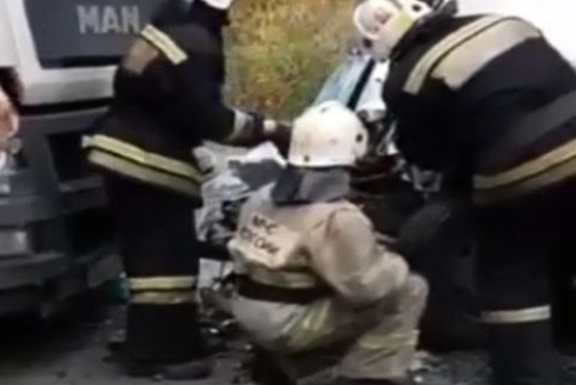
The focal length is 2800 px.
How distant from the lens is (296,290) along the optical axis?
9393 millimetres

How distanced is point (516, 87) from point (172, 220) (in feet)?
5.23

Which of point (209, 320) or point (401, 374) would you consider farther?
point (209, 320)

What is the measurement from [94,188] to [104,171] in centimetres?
49

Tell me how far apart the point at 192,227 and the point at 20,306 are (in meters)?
0.92

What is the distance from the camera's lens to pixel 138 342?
10220 mm

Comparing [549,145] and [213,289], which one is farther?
[213,289]

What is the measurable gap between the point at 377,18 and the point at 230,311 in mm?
1767

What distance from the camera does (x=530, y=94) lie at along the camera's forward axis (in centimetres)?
929

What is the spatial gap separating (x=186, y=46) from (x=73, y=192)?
740 millimetres

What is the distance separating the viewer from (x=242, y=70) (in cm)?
1995

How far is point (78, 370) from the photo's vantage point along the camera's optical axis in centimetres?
1038

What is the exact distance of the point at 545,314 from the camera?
953 cm

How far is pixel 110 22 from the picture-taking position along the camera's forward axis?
11.2 meters

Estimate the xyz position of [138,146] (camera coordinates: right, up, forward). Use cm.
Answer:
(-54, 17, 1009)

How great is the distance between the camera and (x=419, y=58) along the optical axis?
31.0 feet

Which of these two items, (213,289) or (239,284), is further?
(213,289)

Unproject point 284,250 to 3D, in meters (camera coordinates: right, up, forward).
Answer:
(-0.01, -0.19, 9.34)

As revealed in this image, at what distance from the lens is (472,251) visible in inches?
409

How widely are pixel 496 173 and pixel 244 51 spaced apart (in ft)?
36.5

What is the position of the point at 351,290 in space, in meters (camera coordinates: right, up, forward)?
(0.21, -0.32, 9.19)
